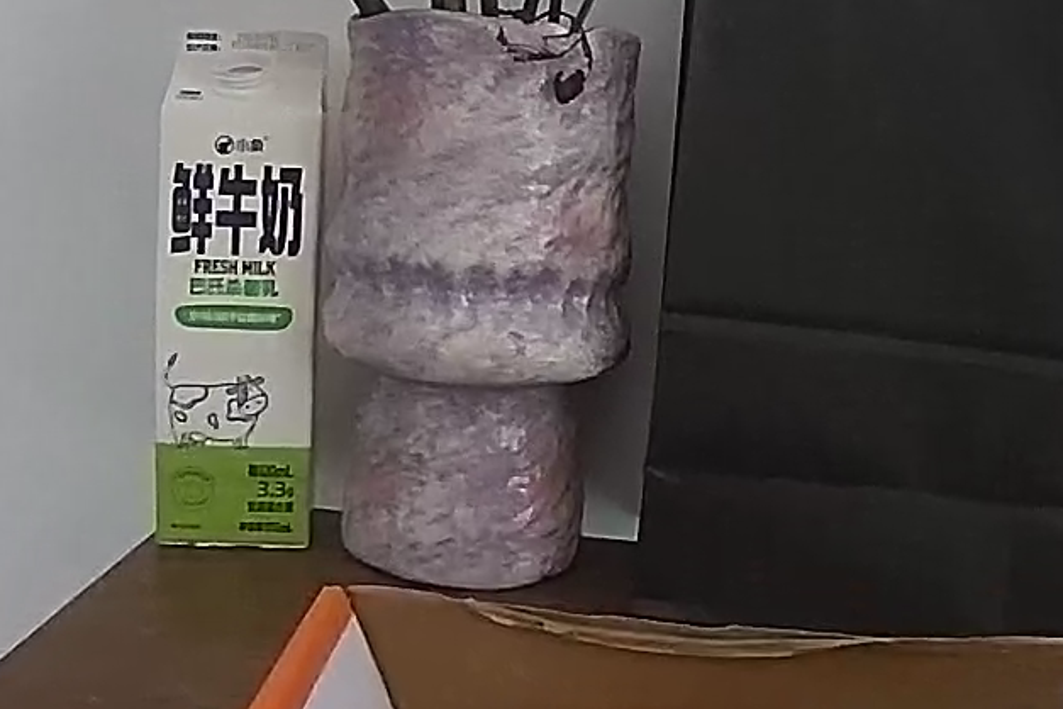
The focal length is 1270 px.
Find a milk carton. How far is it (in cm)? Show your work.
Location: (239, 121)
Edge pixels: (227, 544), (245, 35)
Apparent size = √((245 − 227)² + (544 − 35)²) = 509 px
Actual size ≈ 23.5 cm
Depth = focal length × actual size / apparent size = 1270 × 23.5 / 509 = 58.6 cm
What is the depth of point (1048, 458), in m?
0.509
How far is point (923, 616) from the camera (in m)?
0.528
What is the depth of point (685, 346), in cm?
51.7
